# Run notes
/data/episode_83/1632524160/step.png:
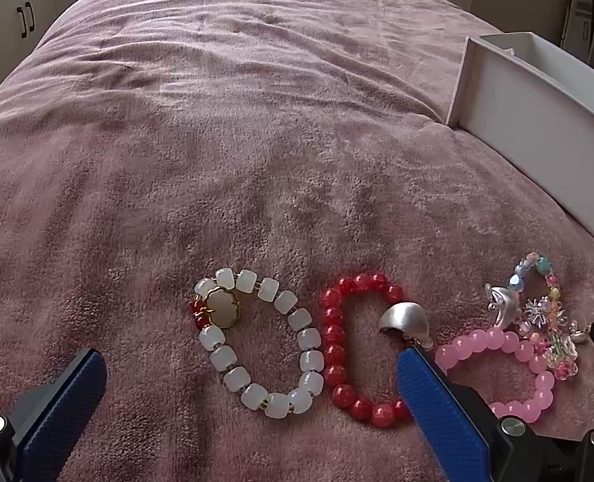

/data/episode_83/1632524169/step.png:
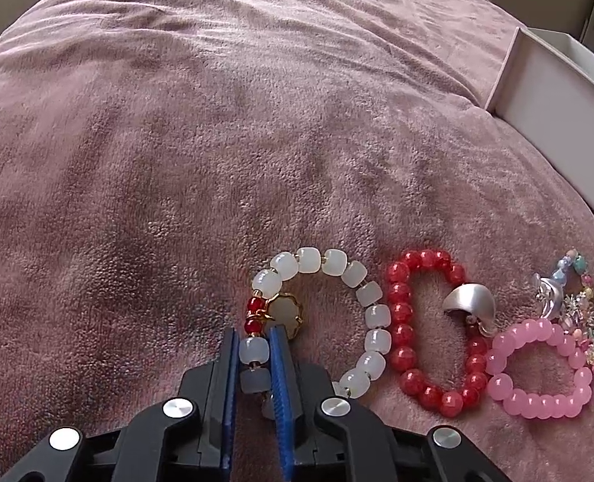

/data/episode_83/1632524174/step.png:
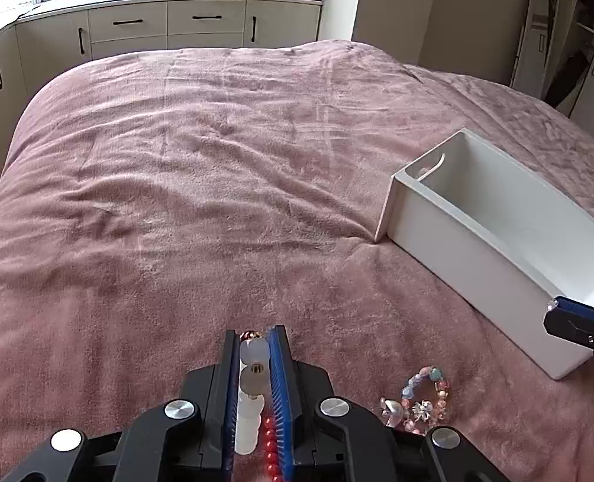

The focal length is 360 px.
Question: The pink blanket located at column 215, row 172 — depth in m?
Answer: 0.449

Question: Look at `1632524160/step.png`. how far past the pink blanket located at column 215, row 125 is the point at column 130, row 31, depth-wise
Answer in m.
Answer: 0.116

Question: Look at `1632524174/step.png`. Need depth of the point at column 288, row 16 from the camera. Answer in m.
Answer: 1.510

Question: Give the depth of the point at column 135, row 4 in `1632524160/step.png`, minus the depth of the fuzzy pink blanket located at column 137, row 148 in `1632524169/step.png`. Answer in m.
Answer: 0.291

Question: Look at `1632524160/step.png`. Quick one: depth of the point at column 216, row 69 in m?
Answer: 0.299

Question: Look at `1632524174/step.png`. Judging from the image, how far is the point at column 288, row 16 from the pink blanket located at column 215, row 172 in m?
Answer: 1.455

